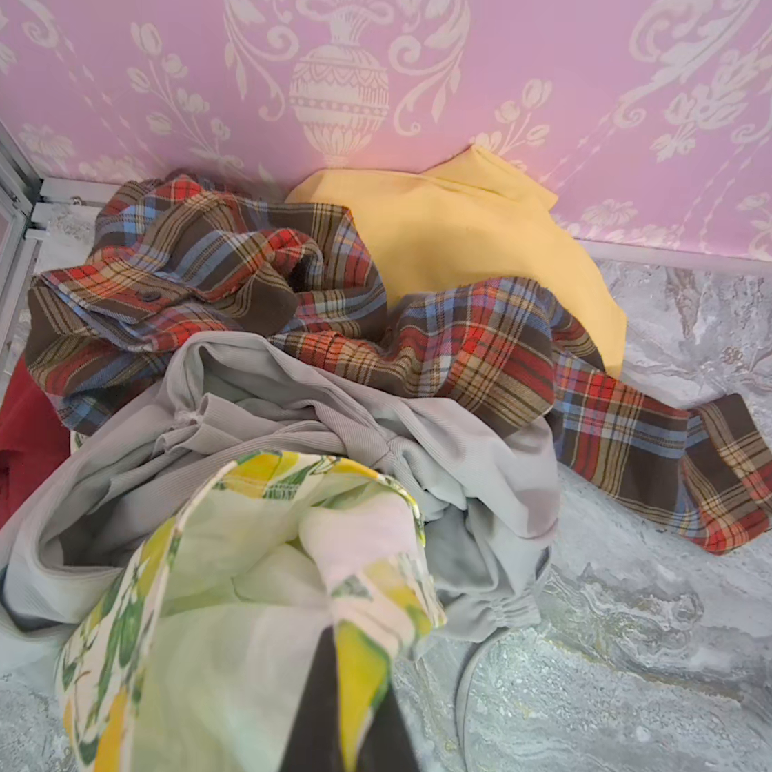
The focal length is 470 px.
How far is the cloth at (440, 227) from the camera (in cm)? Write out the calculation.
Actual span ≈ 29.0 cm
Edges: (302, 182), (603, 280)
Span in the image = √((603 − 302)² + (280 − 182)²) = 317 px
Depth = focal length × actual span ÷ span in the image = 470 × 29.0 ÷ 317 = 43.0 cm
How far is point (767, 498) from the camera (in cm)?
39.9
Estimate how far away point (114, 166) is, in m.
0.466
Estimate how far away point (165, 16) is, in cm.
32.9
